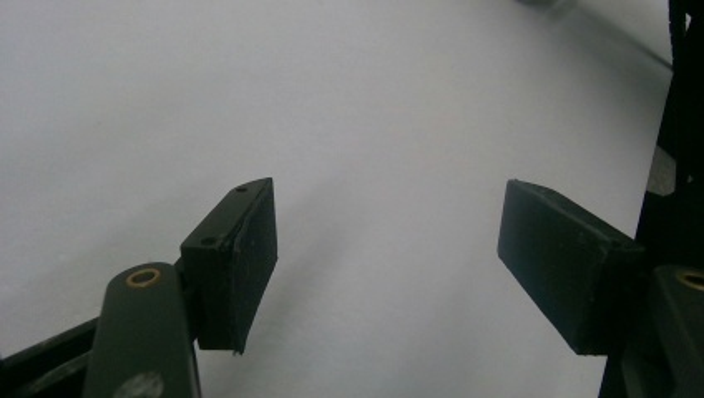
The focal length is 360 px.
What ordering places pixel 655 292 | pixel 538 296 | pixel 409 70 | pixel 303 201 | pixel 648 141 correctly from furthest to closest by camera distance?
pixel 648 141
pixel 409 70
pixel 303 201
pixel 538 296
pixel 655 292

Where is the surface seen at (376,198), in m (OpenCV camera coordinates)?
(0.012, -0.001, 0.179)

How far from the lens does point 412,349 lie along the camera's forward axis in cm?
15.1

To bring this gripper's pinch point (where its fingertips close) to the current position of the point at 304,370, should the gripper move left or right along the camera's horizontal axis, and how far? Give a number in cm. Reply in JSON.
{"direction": "left", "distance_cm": 2.8}

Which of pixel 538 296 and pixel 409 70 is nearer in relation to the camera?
pixel 538 296

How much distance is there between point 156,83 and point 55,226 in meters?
0.08

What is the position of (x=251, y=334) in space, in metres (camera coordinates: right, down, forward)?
(-0.038, 0.051, 0.135)

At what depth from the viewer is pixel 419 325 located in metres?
0.16

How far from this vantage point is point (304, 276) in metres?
0.15

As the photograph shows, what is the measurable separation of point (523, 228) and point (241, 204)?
7.2 cm

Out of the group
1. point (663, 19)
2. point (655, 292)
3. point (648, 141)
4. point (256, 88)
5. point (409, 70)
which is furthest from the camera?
point (663, 19)

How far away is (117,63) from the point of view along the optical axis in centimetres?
16.8

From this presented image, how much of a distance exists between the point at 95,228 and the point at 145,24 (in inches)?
4.42

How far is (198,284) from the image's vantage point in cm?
6.9

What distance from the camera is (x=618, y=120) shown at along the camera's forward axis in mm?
282

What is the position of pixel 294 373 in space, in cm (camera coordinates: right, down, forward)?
(-2.1, 6.5, 13.4)

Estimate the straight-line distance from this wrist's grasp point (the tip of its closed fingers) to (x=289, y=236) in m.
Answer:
0.06

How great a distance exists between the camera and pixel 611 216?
0.751 ft

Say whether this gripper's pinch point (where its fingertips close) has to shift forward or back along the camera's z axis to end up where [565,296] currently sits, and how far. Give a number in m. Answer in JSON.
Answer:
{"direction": "back", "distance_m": 0.032}

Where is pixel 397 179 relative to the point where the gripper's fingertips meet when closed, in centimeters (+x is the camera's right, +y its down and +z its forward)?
(1.4, -1.2, 7.7)

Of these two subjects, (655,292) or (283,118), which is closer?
(655,292)

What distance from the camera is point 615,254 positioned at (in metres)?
0.07

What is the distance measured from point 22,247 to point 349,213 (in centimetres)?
12.3

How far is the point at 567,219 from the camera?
0.260 feet

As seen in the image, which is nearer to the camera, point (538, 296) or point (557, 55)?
point (538, 296)

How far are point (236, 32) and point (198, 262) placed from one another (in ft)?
0.57
